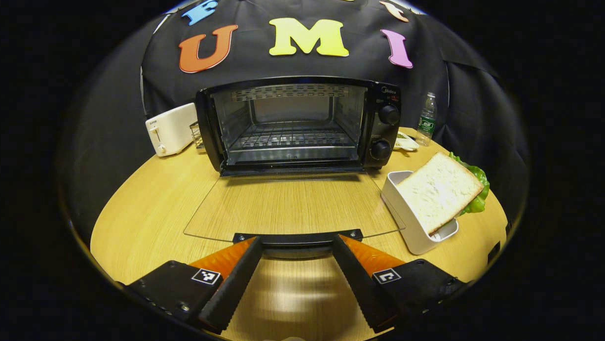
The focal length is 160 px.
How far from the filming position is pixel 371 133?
227 millimetres

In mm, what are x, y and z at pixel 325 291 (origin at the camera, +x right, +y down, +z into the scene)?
(24, 137, 111)

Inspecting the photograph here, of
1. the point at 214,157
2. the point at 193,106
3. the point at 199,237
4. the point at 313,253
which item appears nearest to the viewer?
the point at 313,253

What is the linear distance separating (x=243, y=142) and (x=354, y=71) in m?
0.56

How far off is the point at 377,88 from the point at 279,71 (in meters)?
0.46

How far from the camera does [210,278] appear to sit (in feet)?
0.18

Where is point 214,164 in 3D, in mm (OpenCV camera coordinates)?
(-158, -12, 253)

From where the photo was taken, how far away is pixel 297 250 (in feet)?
0.45

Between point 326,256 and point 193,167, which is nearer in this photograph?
point 326,256

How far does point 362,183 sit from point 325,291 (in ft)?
0.66

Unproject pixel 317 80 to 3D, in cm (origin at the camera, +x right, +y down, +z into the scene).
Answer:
(2.0, -13.8, 18.0)

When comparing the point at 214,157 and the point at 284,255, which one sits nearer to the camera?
the point at 284,255

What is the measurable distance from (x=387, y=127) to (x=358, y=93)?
0.256 ft

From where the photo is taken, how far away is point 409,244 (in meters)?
0.14

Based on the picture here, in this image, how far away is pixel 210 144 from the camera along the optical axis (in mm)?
229

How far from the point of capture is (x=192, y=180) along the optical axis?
0.27m

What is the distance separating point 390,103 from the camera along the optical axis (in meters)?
0.19

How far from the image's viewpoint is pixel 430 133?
368mm

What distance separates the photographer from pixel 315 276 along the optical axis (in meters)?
0.13

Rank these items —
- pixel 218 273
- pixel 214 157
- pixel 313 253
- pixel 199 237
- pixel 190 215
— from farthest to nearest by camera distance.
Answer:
pixel 214 157, pixel 190 215, pixel 199 237, pixel 313 253, pixel 218 273

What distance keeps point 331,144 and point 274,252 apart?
21.8 centimetres

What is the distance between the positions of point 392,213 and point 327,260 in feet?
0.38

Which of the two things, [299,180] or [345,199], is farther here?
[299,180]
